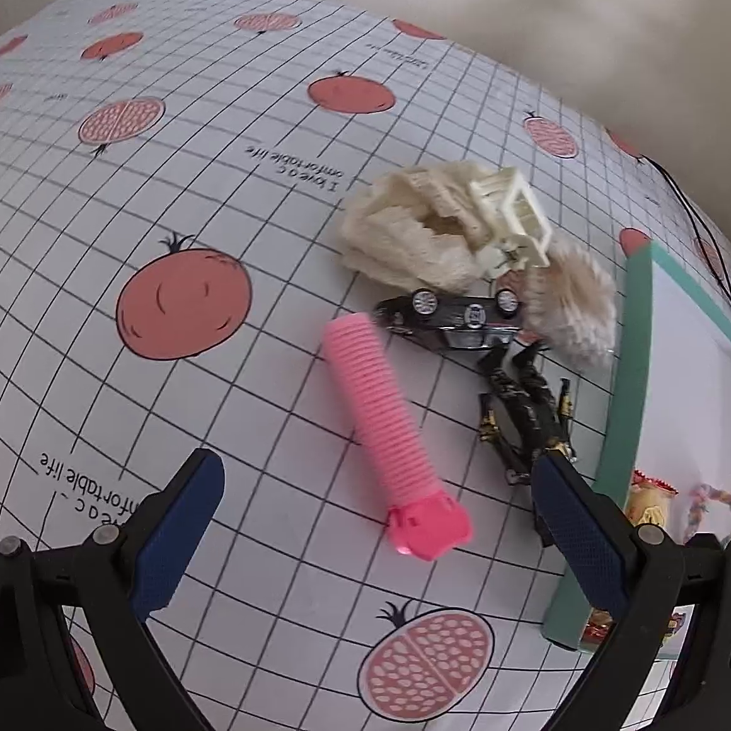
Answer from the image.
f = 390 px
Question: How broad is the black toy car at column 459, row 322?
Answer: 24 mm

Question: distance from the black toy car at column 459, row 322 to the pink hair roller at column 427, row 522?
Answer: 88 mm

